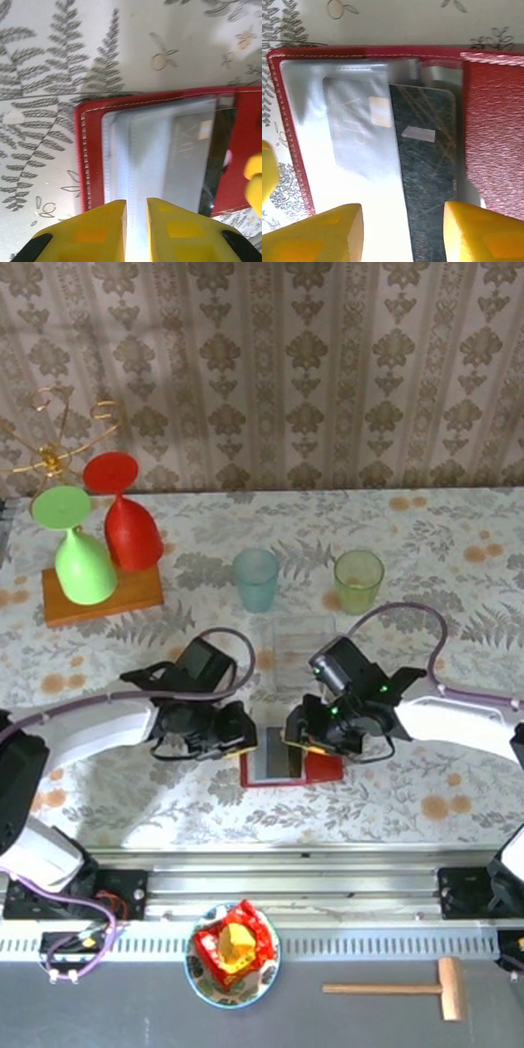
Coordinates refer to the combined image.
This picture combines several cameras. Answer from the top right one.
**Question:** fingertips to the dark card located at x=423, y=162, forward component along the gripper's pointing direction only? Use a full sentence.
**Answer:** Depth-wise, along the approach, the dark card located at x=423, y=162 lies in front of the fingers by 22 mm.

